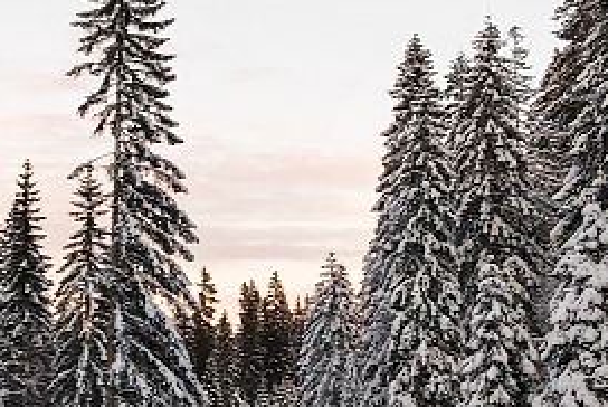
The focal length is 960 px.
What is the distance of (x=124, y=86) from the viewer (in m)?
31.3

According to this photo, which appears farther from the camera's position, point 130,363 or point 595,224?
point 130,363

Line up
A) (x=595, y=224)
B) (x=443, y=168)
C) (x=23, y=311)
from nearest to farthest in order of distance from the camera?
(x=595, y=224) < (x=443, y=168) < (x=23, y=311)

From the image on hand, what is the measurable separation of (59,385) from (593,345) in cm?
2012

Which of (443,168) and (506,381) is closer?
(506,381)

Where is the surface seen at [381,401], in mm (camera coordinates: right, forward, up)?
(3192, 39315, -8205)

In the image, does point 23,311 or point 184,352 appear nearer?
point 184,352

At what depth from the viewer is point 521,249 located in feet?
107

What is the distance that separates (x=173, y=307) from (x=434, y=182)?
11636 mm

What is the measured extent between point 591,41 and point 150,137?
45.4ft

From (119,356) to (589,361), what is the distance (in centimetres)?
1427

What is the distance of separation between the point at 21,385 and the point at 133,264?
707 inches

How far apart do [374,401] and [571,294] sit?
17.1 meters

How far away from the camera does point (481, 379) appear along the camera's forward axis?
96.3 ft

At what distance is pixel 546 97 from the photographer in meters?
39.1

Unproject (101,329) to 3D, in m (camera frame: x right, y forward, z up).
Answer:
(-6.51, 30.85, -4.08)

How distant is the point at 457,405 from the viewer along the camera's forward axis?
31.2 metres

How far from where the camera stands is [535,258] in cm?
3353

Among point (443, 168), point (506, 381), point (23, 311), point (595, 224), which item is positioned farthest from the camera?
point (23, 311)

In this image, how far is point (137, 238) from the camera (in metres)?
30.2

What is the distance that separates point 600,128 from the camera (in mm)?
25349

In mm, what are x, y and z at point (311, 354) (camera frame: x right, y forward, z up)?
(464, 57099, -9057)

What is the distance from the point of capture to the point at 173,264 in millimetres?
30780
